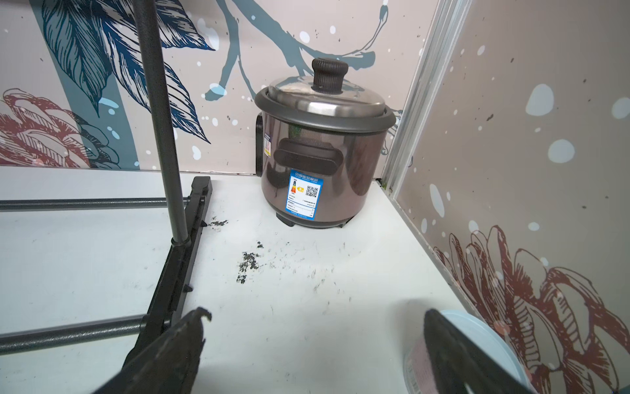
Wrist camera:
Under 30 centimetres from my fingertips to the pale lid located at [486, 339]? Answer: yes
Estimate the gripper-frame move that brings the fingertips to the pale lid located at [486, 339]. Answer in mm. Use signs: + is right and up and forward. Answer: 154, -109, 61
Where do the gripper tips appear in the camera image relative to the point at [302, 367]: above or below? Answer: above
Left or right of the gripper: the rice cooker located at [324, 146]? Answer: right
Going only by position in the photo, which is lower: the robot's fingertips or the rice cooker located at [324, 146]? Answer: the robot's fingertips
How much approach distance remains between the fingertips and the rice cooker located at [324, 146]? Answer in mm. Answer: 203
